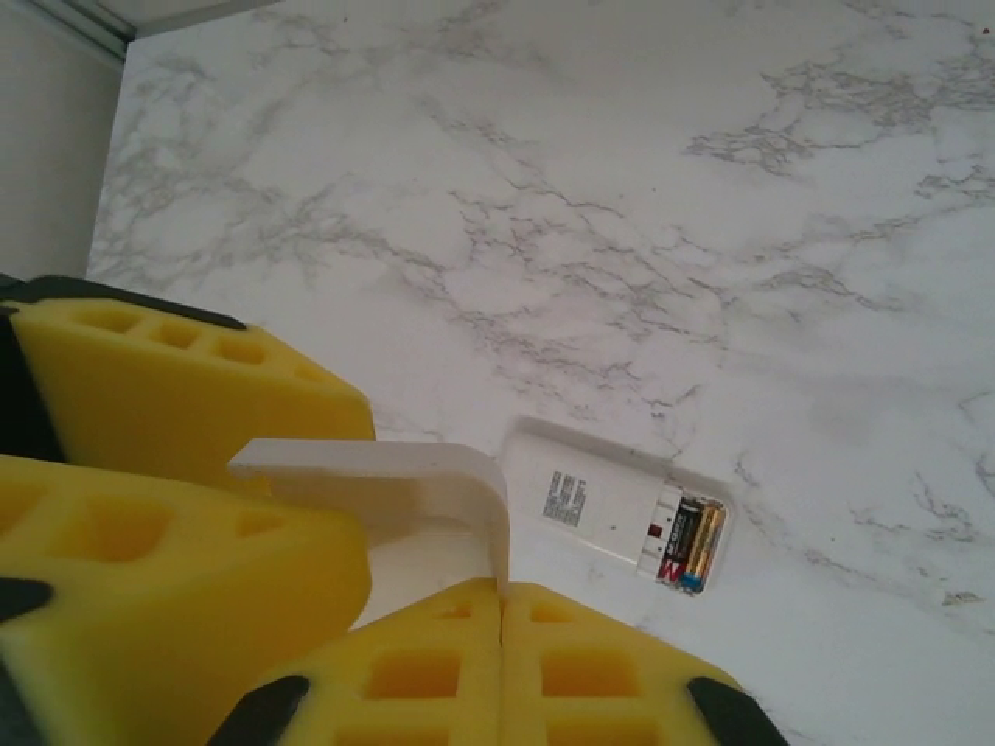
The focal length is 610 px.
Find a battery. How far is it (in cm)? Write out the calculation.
Position in the image: (672, 571)
Opposite edges: (668, 584), (693, 500)
Apparent size = √((693 - 668)² + (584 - 500)²) = 88 px
Real size ≈ 4.4 cm
Depth = focal length × real size / apparent size = 610 × 4.4 / 88 = 30.5 cm
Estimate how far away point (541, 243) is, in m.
0.380
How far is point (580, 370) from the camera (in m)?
0.357
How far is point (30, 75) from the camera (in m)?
0.575
